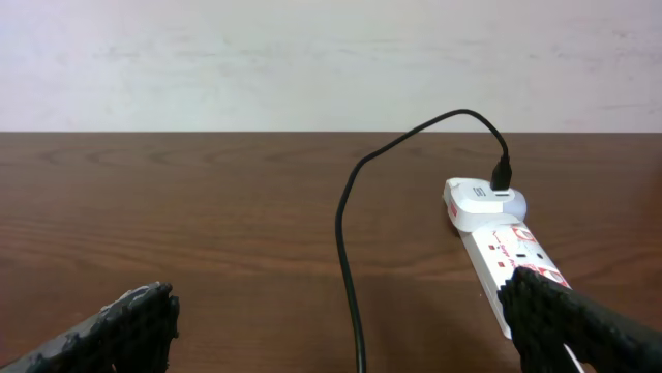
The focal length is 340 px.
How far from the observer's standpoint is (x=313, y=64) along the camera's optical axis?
55.6 centimetres

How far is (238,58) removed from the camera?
0.56 metres

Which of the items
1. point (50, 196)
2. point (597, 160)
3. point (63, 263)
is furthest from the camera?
point (597, 160)

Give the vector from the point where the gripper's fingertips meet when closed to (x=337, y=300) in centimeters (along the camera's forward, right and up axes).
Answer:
(19.6, 0.9, -6.6)

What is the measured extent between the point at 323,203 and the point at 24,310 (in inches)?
11.88

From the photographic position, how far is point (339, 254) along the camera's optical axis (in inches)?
12.91

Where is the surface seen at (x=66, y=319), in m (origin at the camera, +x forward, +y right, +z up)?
(0.283, -0.223, -0.115)

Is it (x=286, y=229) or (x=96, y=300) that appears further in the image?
(x=286, y=229)

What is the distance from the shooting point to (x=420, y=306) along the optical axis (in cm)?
28.3

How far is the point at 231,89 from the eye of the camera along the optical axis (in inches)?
22.88

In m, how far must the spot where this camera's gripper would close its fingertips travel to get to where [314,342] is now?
0.18

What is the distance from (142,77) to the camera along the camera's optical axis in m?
0.58

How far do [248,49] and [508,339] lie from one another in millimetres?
559

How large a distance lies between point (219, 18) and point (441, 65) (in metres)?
0.36

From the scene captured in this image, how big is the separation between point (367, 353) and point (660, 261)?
30.0cm

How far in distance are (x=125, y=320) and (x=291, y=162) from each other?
43.7 centimetres

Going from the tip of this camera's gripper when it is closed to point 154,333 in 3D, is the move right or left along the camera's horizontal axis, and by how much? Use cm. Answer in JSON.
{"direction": "left", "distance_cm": 4.6}

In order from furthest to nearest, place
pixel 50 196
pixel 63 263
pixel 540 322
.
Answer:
pixel 50 196, pixel 63 263, pixel 540 322

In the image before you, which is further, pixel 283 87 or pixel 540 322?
pixel 283 87

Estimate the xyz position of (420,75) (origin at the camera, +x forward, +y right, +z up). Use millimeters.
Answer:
(559, 154, 183)

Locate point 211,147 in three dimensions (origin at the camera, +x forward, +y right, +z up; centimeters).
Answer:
(56.7, -19.7, 6.3)

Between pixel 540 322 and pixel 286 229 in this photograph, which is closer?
pixel 540 322

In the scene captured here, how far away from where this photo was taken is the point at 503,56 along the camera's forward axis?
539 millimetres

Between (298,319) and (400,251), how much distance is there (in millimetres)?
125

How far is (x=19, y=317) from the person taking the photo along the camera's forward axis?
0.29 m

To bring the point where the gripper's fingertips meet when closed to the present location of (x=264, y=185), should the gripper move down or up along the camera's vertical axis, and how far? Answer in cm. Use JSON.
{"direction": "up", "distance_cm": 3.4}

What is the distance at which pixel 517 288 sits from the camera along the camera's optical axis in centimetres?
8.5
